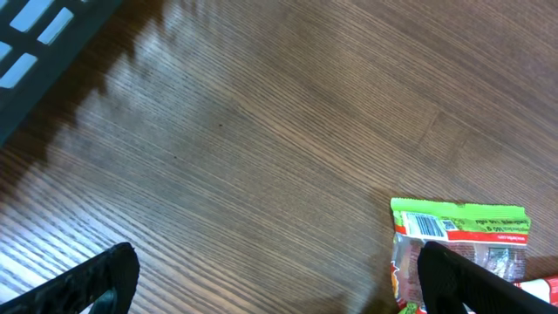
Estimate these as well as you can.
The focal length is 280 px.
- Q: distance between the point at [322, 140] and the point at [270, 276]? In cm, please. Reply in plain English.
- Roughly 12.6 cm in a straight line.
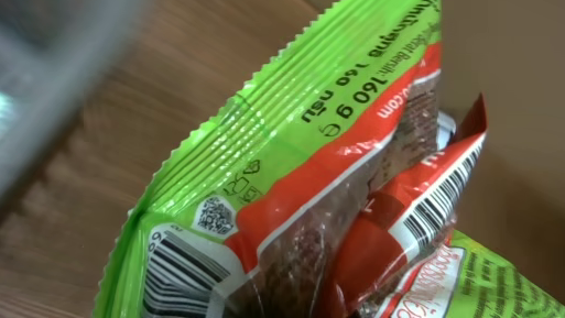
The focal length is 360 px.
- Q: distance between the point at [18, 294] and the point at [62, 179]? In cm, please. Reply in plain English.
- Roughly 12.1 cm in a straight line.
